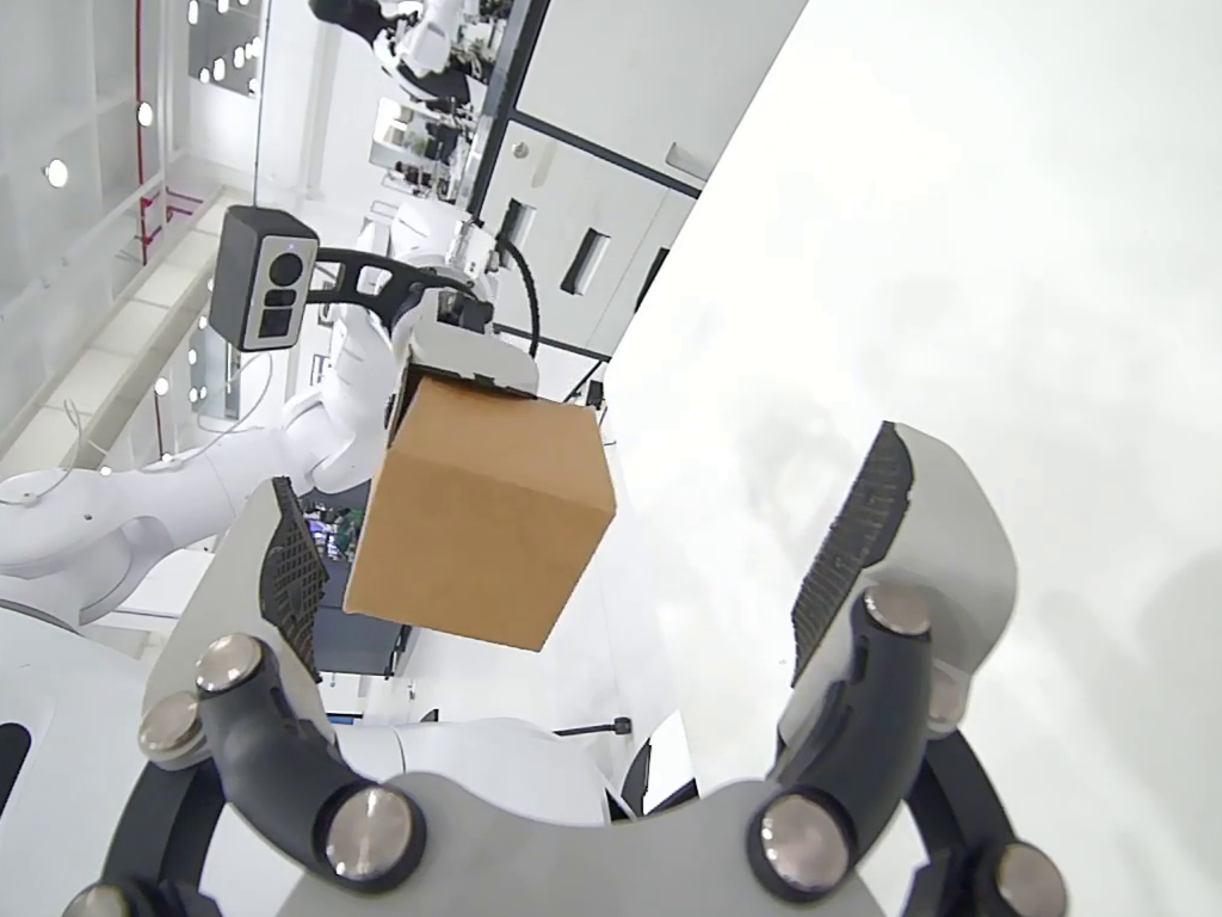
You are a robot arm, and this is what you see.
the carton measured width ... 8 cm
